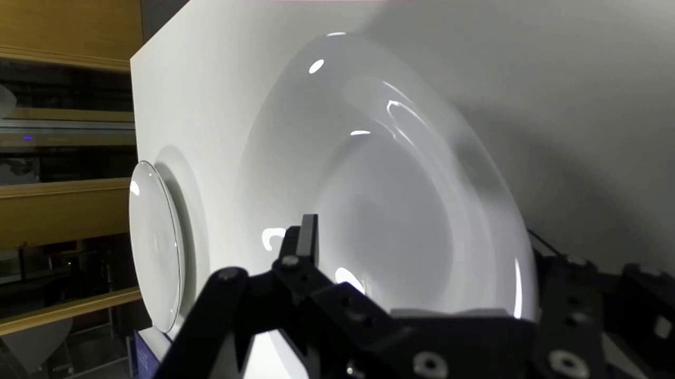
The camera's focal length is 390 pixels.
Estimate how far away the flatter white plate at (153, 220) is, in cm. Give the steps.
Actual size ≈ 23.0 cm
Edges: (147, 162), (167, 331)
Size in the image = √((167 − 147)² + (331 − 162)²) = 170 px
Depth = focal length × actual size / size in the image = 390 × 23.0 / 170 = 52.8 cm
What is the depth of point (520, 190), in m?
0.169
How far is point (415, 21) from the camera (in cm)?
20.1
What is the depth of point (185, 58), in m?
0.447
